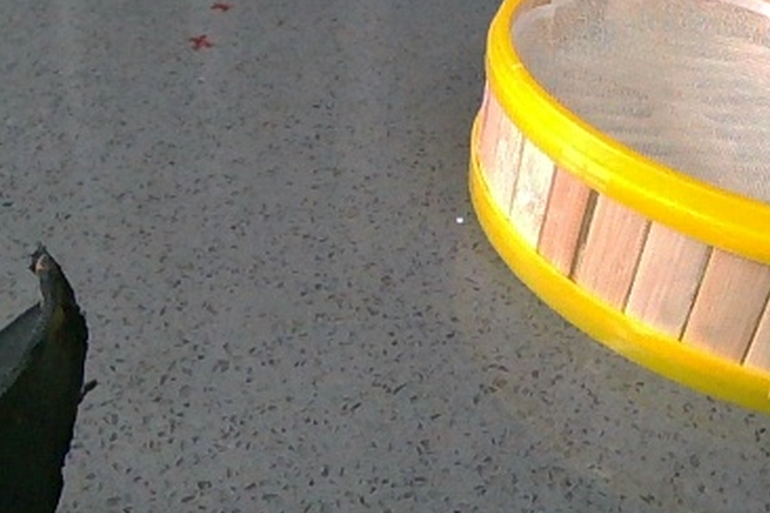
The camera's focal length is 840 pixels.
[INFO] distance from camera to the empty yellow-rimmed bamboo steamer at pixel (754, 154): 31.4 cm
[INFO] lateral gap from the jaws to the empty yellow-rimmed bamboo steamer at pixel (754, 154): Right: 14.3 cm
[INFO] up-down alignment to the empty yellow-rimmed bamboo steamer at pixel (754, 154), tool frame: Down: 9.1 cm
